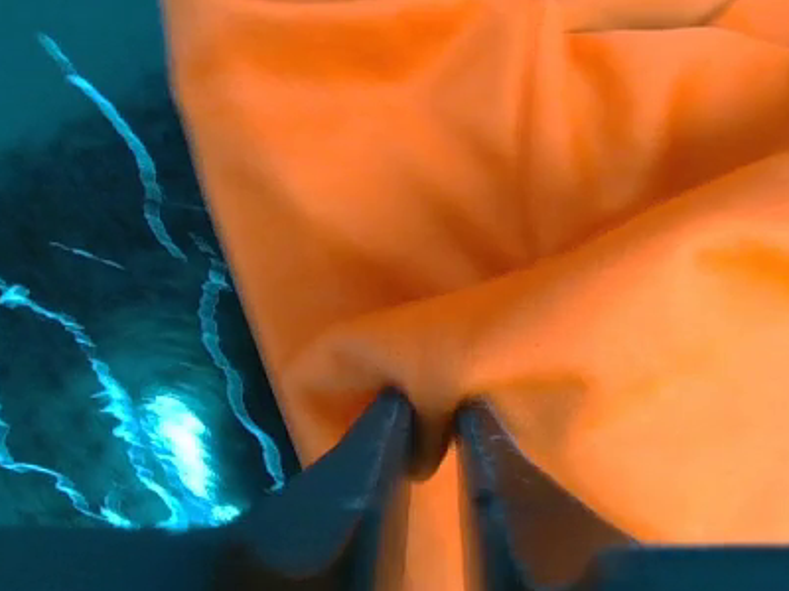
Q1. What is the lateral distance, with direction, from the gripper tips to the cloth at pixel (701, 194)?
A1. 5.6cm to the right

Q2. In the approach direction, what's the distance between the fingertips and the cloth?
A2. 4.3cm

